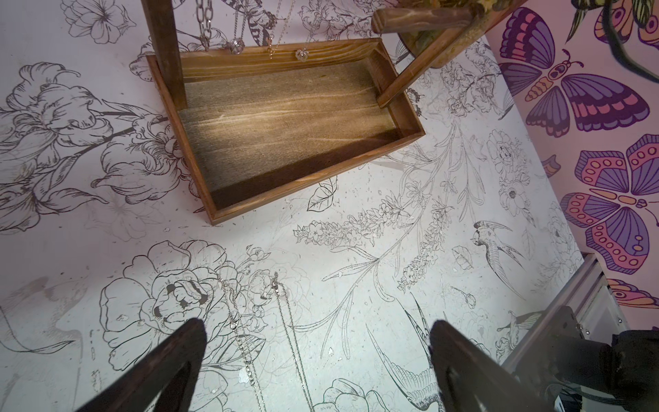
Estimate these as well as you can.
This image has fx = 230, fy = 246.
Robot, how far forward along the gripper's axis is the tray at (282, 122) from your fingertips? A rough figure will do. Tell me briefly.
23 centimeters along the approach axis.

How should I move — left/right, up/down — so the gripper aims at the tray at (282, 122)? A rough figure will do. Answer in a sentence.
Translate 4 centimeters left and 4 centimeters up.

